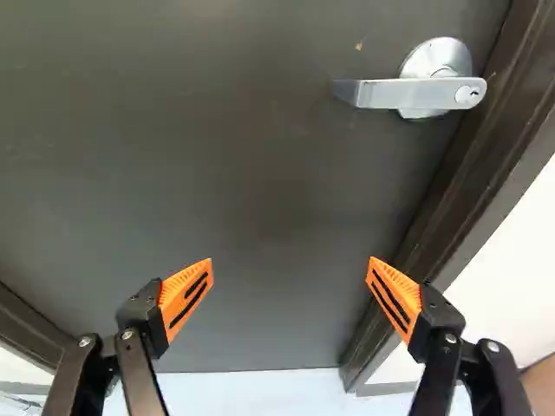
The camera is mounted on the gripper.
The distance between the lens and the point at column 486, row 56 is 22.2 centimeters.
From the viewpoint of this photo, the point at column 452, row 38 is 21.2 centimeters away.
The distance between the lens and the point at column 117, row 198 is 32.0 centimeters.
